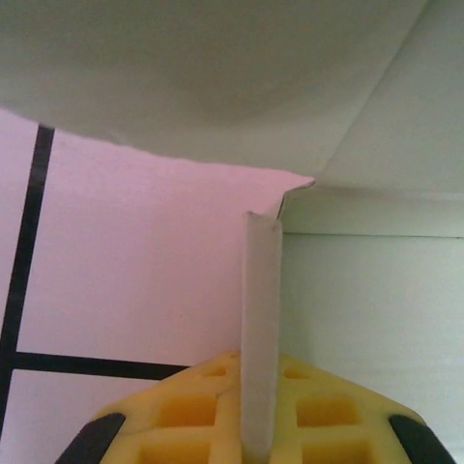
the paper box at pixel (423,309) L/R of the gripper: right
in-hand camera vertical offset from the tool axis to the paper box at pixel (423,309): 0.013 m up
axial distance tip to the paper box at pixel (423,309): 0.009 m
